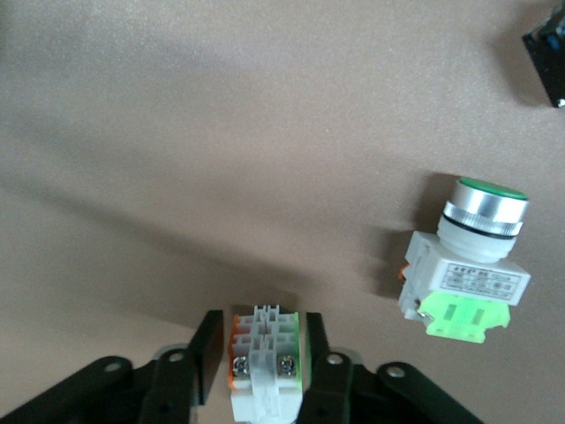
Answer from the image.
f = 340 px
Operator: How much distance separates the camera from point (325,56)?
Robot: around 5.2 inches
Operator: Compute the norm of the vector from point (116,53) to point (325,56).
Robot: around 3.2 inches
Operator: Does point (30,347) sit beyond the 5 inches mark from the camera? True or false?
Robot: true
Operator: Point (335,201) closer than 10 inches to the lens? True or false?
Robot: true
